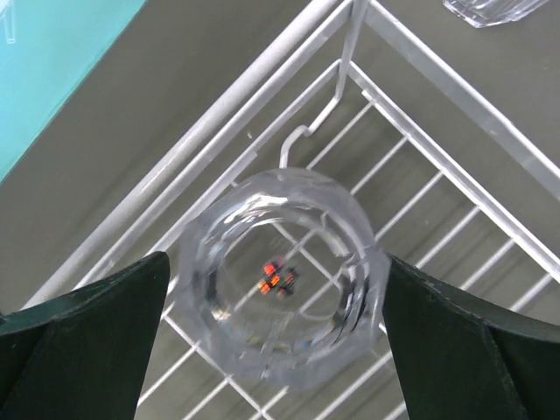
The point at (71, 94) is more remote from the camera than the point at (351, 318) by 5.4 inches.
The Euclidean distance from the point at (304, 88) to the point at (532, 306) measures 8.2 inches.
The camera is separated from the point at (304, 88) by 9.1 inches.
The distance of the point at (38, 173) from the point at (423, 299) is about 10.7 inches.
